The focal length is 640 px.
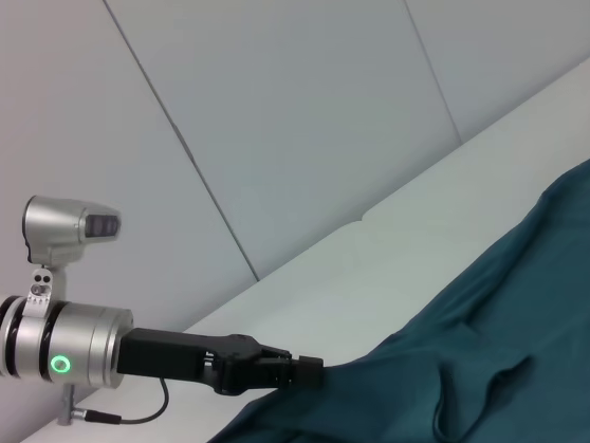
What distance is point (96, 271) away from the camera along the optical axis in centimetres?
78.0

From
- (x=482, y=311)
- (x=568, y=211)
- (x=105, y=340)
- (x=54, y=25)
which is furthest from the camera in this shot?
(x=54, y=25)

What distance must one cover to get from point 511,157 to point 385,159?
7.23 inches

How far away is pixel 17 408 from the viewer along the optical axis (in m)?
0.757

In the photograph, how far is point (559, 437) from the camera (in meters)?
0.360

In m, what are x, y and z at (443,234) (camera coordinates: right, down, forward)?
(0.163, 0.014, 0.698)

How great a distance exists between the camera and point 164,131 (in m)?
0.792

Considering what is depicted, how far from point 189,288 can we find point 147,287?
54 mm

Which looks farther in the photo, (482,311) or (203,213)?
(203,213)

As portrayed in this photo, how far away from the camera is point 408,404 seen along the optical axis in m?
0.443

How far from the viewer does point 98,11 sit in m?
0.743

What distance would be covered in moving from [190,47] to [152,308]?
327 millimetres

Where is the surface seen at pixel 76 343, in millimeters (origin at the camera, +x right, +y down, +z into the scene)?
(-149, 83, 446)

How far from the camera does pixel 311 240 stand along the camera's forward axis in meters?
0.891

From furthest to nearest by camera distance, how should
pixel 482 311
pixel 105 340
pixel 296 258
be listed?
pixel 296 258 → pixel 482 311 → pixel 105 340

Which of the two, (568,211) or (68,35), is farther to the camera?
(68,35)

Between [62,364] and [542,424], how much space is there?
1.035 feet

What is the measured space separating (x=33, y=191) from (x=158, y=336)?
356 mm

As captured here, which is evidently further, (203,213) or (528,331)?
(203,213)

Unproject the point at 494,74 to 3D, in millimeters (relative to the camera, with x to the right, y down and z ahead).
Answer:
(308, -227, 986)

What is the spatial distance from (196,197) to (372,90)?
0.964 ft

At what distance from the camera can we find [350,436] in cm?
44.2

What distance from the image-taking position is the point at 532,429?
0.375 meters
